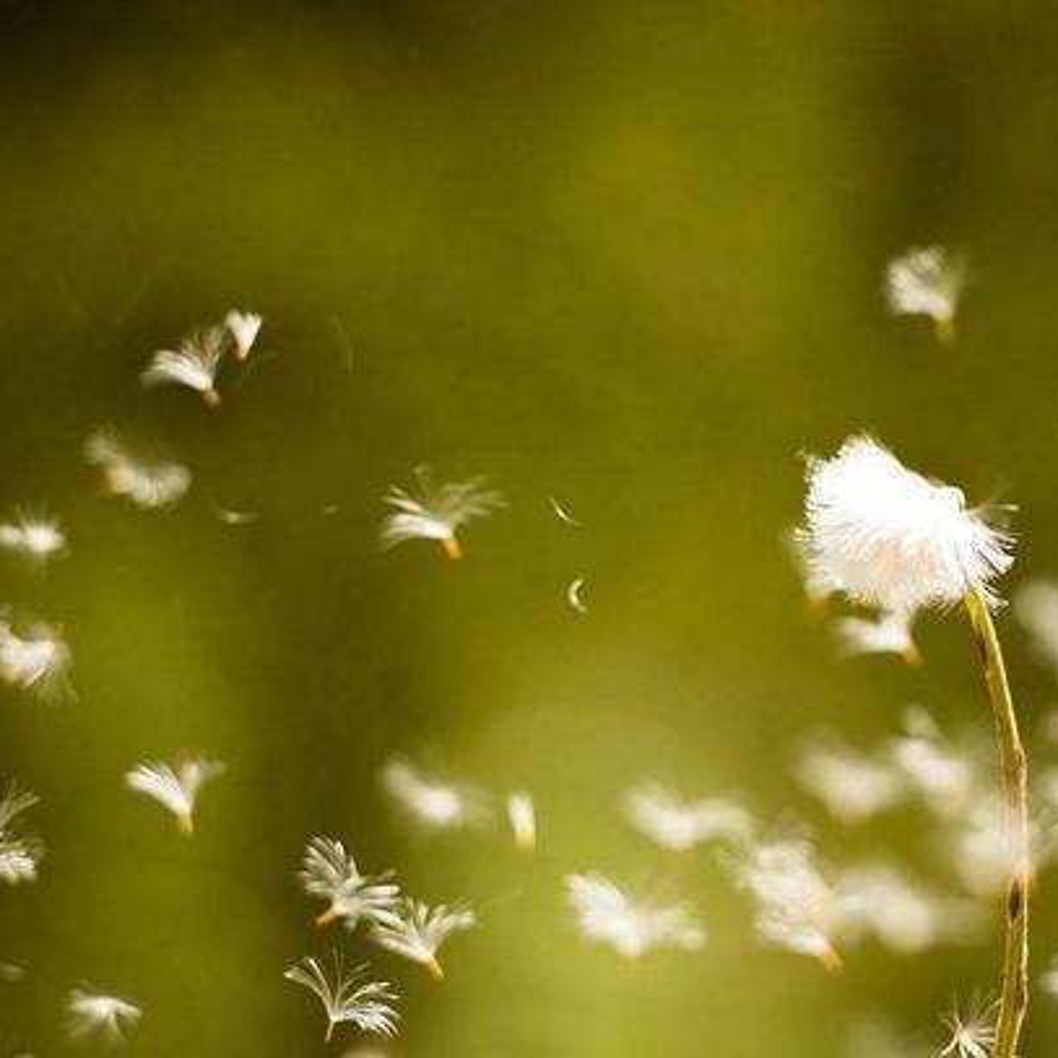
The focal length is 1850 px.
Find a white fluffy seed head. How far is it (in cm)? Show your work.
Position in the image: (895, 534)
Opposite edges: (807, 490), (994, 578)
Apparent span = sqrt((994 - 807)**2 + (578 - 490)**2) = 207 px
Real span ~ 1.6 cm
Depth = focal length * real span / apparent span = 1850 * 1.6 / 207 = 14.3 cm
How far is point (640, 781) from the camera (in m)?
0.182
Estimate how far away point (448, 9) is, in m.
0.181
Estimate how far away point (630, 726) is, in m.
0.181
